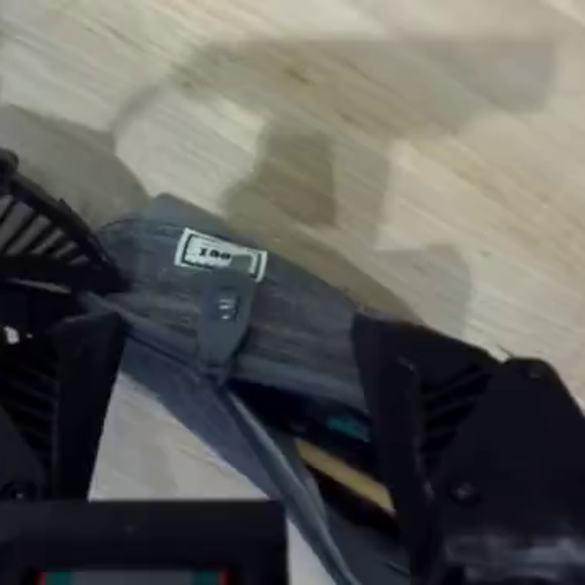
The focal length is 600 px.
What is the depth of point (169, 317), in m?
0.216
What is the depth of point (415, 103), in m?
0.267
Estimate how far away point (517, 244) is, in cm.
27.9
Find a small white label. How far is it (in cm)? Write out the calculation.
Pixel: (207, 252)
Endpoints: (177, 245), (264, 263)
Size in the image = sqrt((264 - 177)^2 + (263 - 245)^2) = 89 px
Actual size ≈ 3.7 cm
Distance from the camera = focal length * actual size / size in the image = 600 * 3.7 / 89 = 24.9 cm
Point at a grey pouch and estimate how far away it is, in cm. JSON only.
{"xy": [236, 317], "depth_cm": 20.4}
